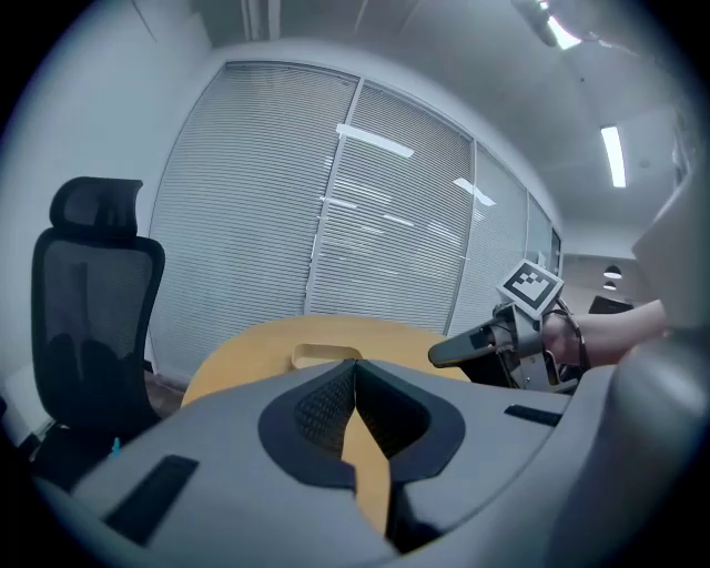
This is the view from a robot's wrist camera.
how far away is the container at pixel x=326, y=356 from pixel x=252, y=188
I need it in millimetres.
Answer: The Euclidean distance from pixel x=252, y=188 to the container at pixel x=326, y=356 measures 1002 mm.
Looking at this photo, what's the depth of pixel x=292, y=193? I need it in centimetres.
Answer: The range from the camera to pixel x=292, y=193 is 88.8 cm.
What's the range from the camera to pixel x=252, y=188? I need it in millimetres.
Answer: The distance between the lens and pixel x=252, y=188 is 817 mm.
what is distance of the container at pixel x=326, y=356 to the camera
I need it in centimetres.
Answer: From the lens, the container at pixel x=326, y=356 is about 46.2 cm away.
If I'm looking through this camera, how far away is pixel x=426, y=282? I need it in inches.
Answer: From the viewpoint of this photo, pixel x=426, y=282 is 48.2 in away.
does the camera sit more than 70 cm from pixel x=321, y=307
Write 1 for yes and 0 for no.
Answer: 1
